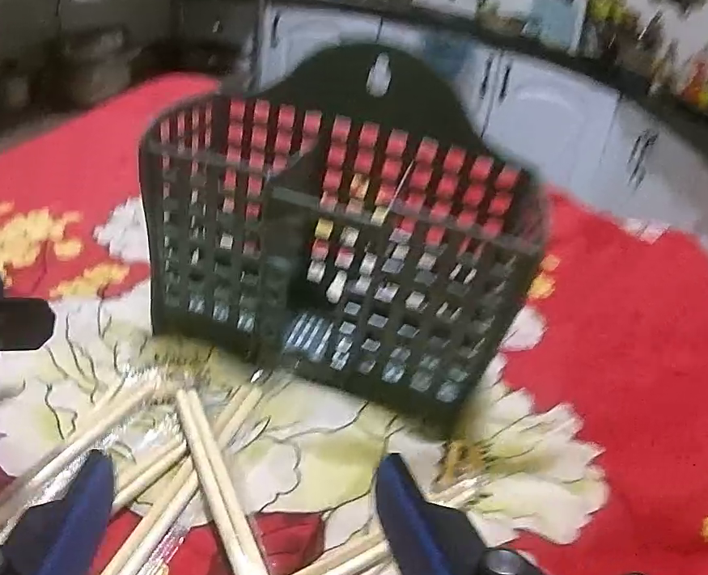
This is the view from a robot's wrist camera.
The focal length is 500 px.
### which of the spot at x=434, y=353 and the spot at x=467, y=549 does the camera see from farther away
The spot at x=434, y=353

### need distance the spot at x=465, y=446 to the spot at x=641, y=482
11cm

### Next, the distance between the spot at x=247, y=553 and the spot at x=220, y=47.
177cm

